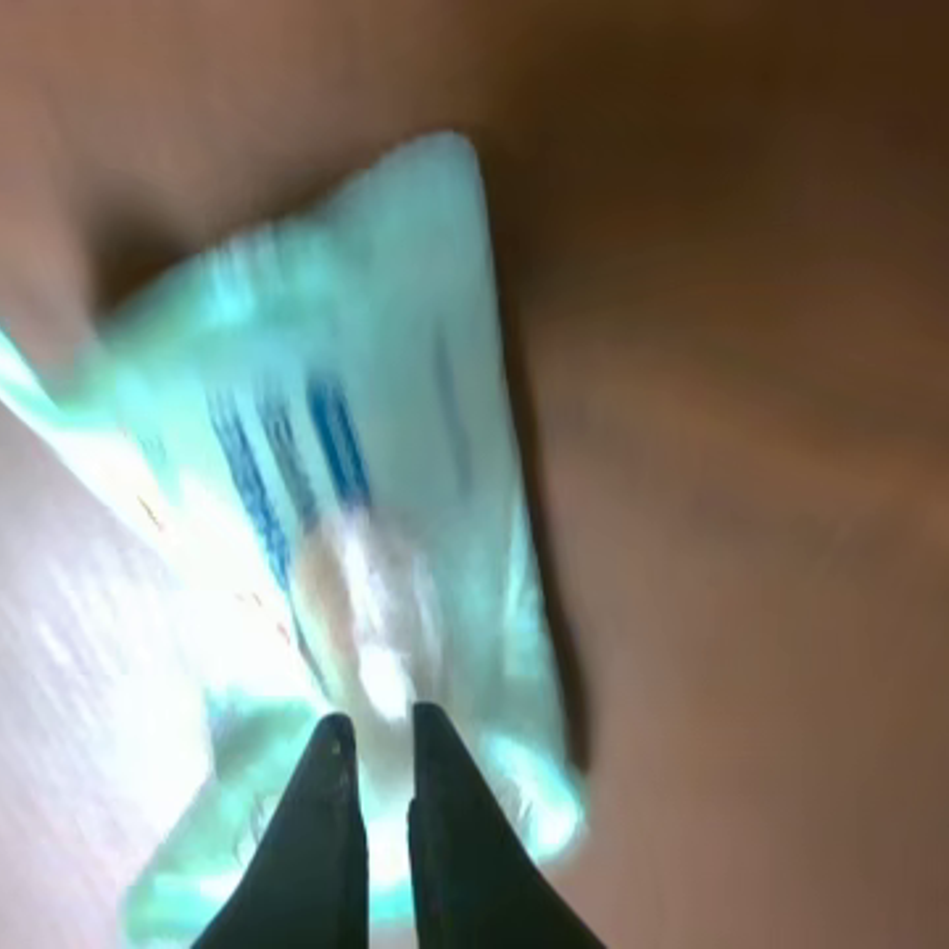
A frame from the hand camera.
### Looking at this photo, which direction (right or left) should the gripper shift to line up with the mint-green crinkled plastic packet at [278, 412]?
left

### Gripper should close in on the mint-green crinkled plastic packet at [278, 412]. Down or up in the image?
up

